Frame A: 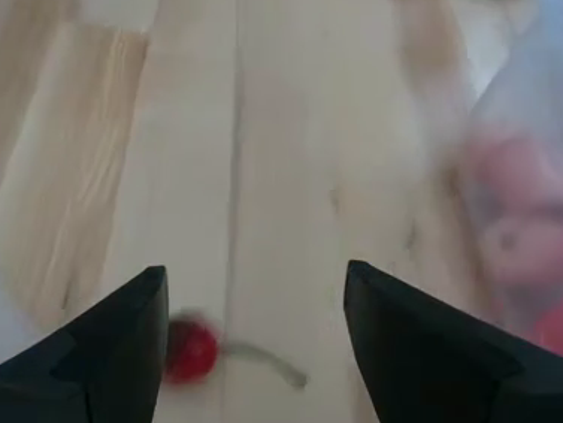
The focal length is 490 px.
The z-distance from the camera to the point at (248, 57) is 24.2 cm.
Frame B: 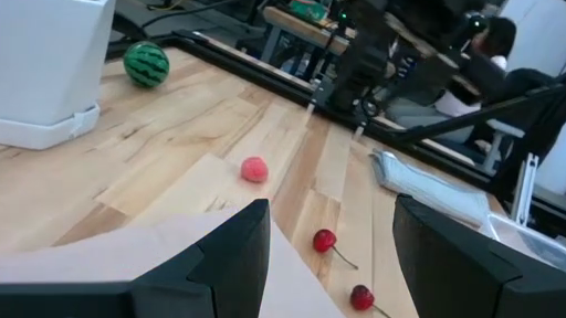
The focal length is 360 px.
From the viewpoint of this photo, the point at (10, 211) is 26.8 cm away.
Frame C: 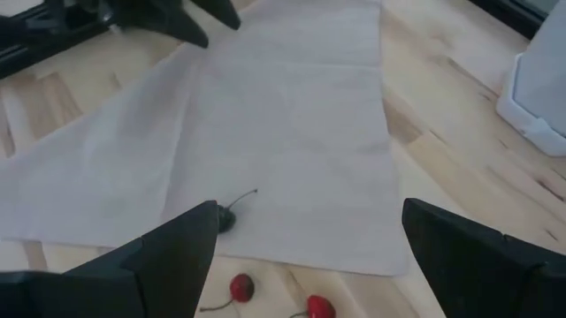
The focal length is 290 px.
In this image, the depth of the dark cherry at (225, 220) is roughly 26.4 cm.
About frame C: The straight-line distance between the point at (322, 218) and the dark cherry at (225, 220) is 9.0 cm.
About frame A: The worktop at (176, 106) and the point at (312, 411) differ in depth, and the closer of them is the point at (312, 411).
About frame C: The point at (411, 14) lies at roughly 38.1 cm from the camera.
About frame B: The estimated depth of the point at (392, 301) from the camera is 34.0 cm.
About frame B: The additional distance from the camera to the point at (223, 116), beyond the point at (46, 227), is 27.7 cm.
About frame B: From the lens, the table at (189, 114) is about 50.7 cm away.
